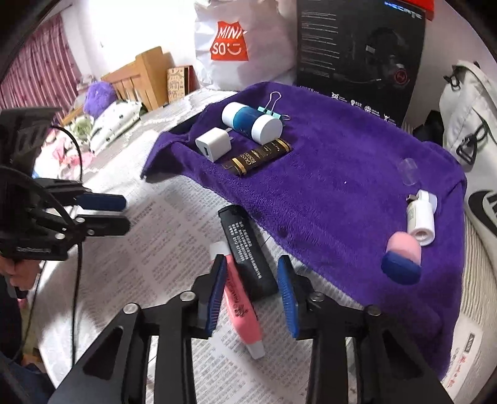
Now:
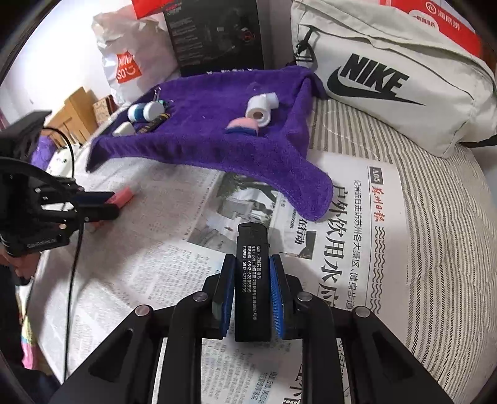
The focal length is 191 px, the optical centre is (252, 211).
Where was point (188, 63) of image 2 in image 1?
[311, 69]
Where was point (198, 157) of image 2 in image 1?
[351, 289]
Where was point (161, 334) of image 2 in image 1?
on the gripper
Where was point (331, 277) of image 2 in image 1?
out of view
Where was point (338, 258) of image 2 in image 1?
out of view
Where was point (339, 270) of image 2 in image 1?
out of view
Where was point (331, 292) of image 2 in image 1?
out of view
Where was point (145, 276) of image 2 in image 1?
out of view
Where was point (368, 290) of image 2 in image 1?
out of view
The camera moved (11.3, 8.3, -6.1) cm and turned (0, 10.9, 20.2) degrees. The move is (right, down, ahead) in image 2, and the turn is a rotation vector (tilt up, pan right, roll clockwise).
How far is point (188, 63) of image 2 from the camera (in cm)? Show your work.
Same point in image 1: (311, 69)
Lens distortion: too large to triangulate
Depth ≈ 32.8 cm
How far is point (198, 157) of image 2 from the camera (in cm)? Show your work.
Same point in image 1: (351, 289)
Lens distortion: too large to triangulate
Depth ≈ 18.0 cm
